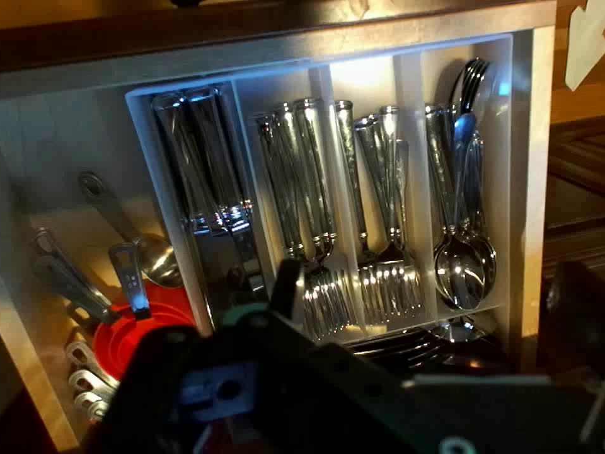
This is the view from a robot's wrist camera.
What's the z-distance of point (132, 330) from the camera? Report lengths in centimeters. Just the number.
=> 39.4
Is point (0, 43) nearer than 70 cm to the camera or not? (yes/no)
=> yes
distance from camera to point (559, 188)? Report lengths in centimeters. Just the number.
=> 79.0
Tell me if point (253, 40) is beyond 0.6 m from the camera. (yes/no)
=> no
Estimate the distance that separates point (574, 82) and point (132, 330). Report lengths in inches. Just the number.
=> 50.2
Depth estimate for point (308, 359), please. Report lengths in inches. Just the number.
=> 3.7
